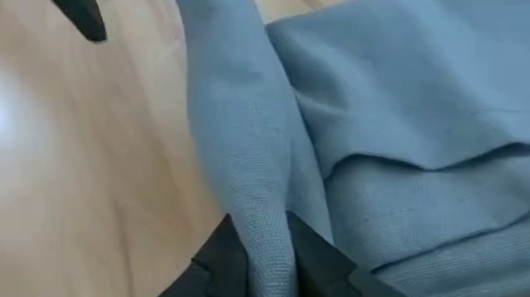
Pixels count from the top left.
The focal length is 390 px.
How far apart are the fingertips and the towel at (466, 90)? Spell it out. Seventy-two millimetres
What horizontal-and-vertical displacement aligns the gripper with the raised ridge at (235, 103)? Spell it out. Left by nine millimetres, up by thirty-four millimetres
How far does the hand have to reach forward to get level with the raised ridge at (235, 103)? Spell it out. Seven millimetres
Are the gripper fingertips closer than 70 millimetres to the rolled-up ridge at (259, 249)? Yes
